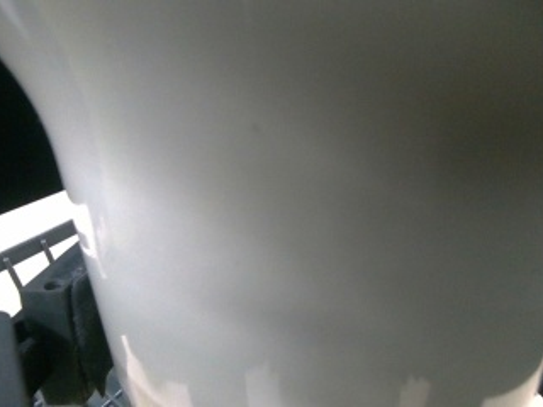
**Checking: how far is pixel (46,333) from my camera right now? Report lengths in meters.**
About 0.068 meters from the camera.

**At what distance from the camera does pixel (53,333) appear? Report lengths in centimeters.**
Roughly 6.8 centimeters from the viewpoint.

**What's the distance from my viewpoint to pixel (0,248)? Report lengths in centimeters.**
The depth is 36.6 centimeters.

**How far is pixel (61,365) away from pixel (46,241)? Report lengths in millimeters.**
approx 155 millimeters

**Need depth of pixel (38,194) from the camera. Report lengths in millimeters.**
Roughly 450 millimeters from the viewpoint.

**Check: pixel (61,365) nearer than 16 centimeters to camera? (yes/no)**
yes

